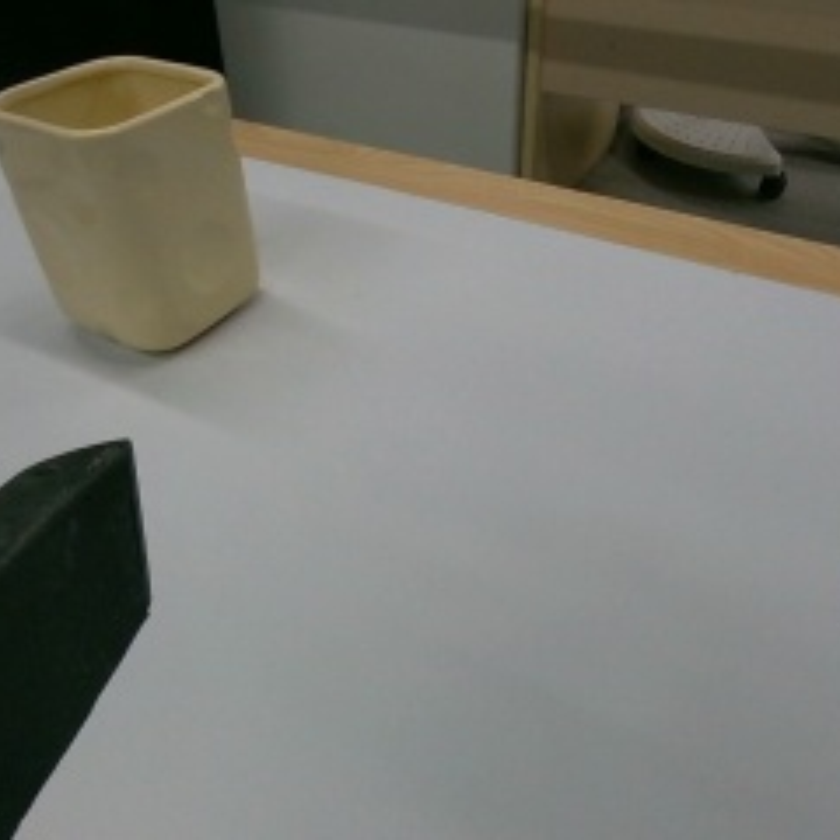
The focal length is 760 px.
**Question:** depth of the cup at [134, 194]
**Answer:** 0.303 m

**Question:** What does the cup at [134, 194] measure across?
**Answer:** 0.099 m

